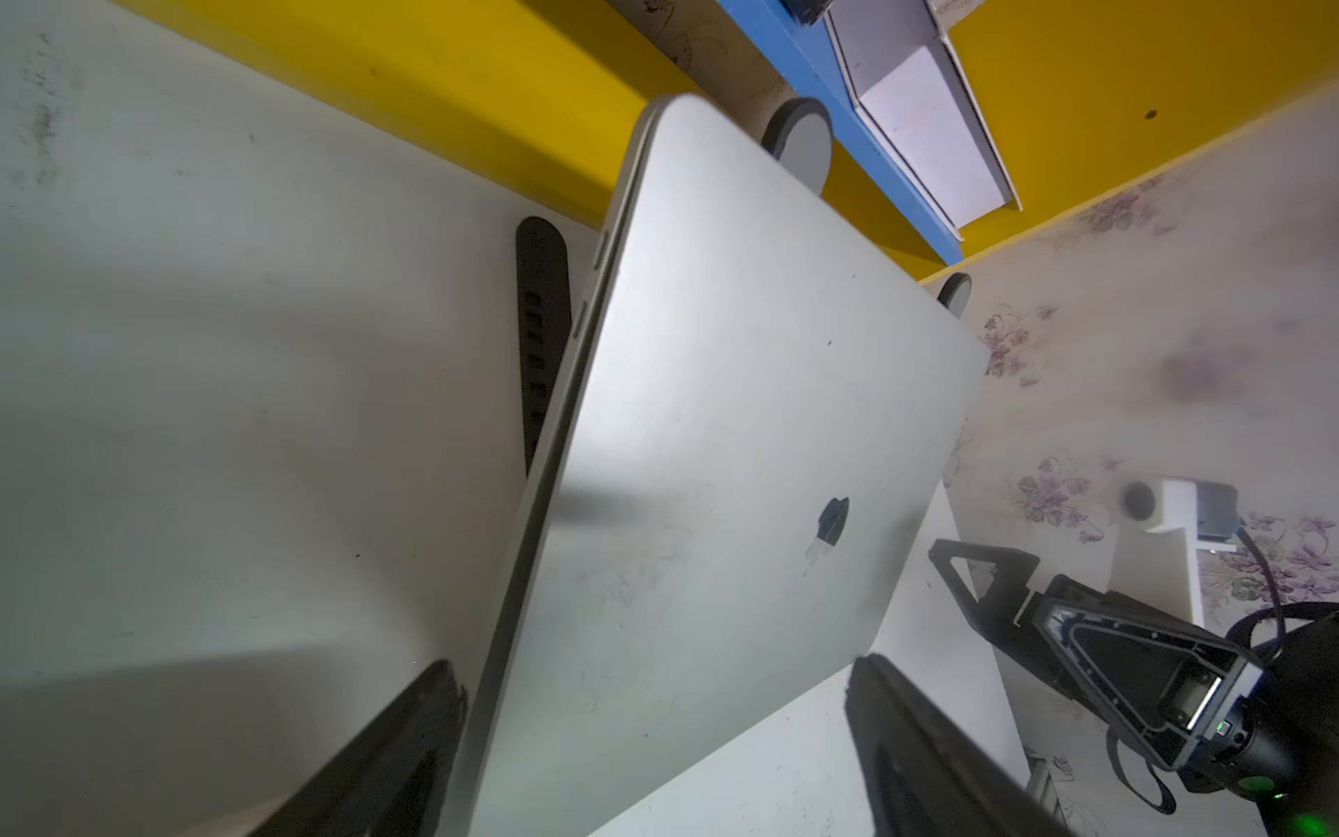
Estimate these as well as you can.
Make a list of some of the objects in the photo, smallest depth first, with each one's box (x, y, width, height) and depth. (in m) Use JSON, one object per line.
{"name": "gray round object", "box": [762, 98, 72, 97], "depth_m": 0.144}
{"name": "blue shelf", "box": [719, 0, 244, 266], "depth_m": 0.208}
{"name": "white box", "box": [828, 0, 193, 232], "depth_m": 0.241}

